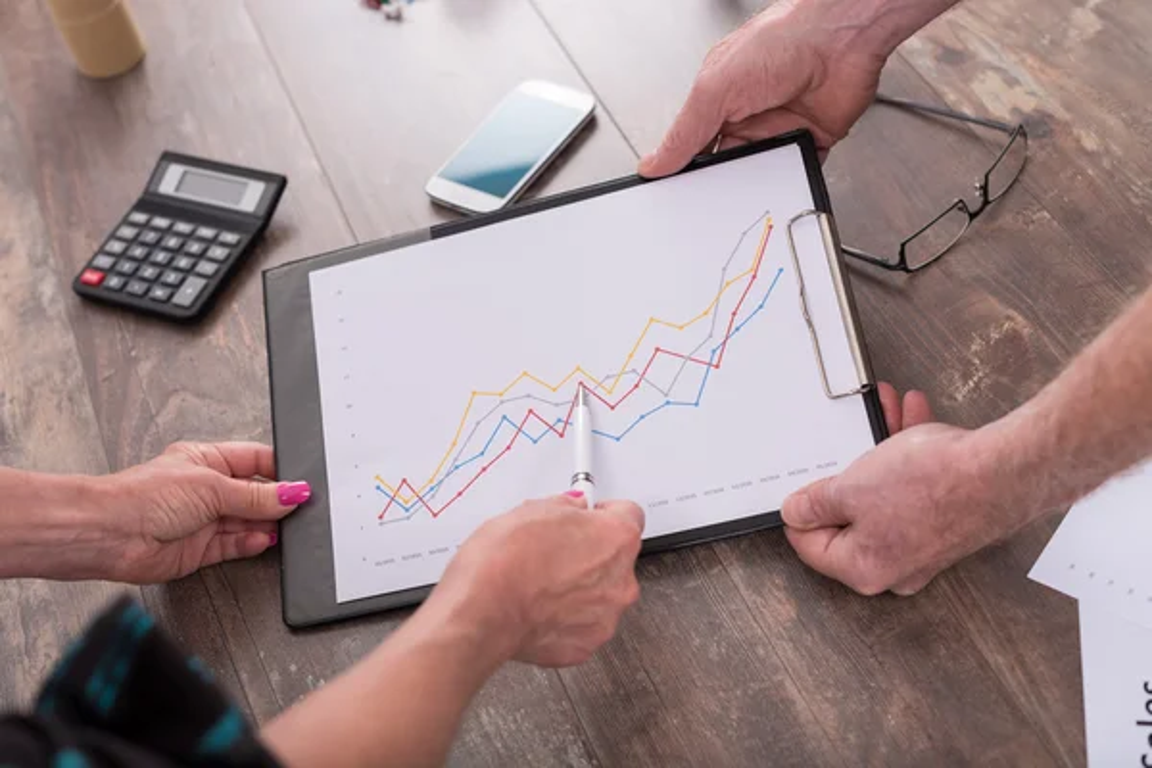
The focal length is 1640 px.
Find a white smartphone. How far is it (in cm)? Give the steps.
Pixel: (511, 146)
Edge pixels: (444, 204), (576, 91)
Size in the image = √((576 - 444)² + (204 - 91)²) = 174 px
True size ≈ 11.3 cm
Depth = focal length × true size / size in the image = 1640 × 11.3 / 174 = 106.5 cm
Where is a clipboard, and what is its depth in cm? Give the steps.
Pixel: (310, 413)
Edge pixels: (281, 459), (840, 258)
Size in the image = √((840 - 281)² + (459 - 258)²) = 594 px
True size ≈ 35.0 cm
Depth = focal length × true size / size in the image = 1640 × 35.0 / 594 = 96.6 cm
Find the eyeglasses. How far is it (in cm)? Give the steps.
Pixel: (959, 208)
Edge pixels: (899, 269), (1007, 123)
Size in the image = √((1007 - 899)² + (269 - 123)²) = 182 px
True size ≈ 10.7 cm
Depth = focal length × true size / size in the image = 1640 × 10.7 / 182 = 96.4 cm
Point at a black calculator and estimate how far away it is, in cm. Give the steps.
Pixel: (181, 237)
Edge pixels: (96, 300), (265, 171)
Size in the image = √((265 - 96)² + (300 - 171)²) = 213 px
True size ≈ 13.9 cm
Depth = focal length × true size / size in the image = 1640 × 13.9 / 213 = 107.0 cm
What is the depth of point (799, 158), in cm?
94.6
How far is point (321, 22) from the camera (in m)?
1.18
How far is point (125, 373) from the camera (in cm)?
104.4
